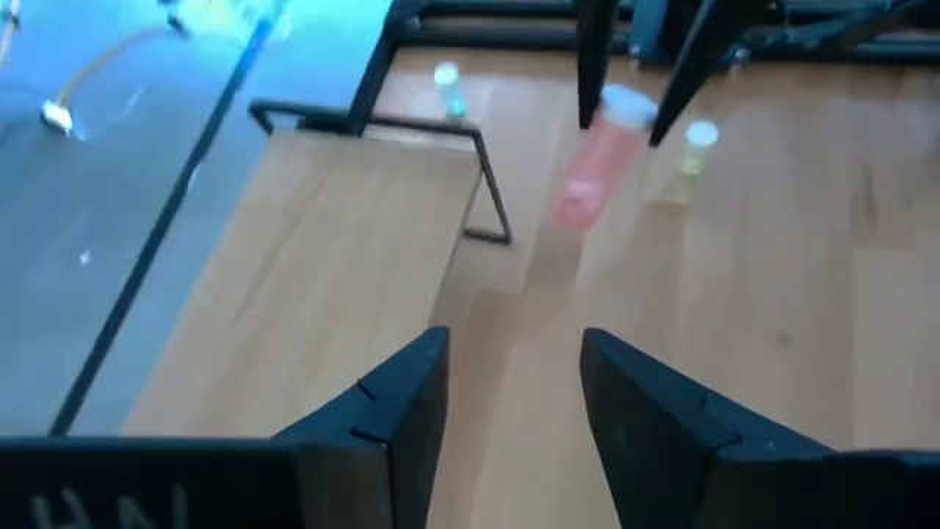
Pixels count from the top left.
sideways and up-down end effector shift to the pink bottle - right by 0.052 metres; up by 0.040 metres
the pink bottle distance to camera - 0.206 metres
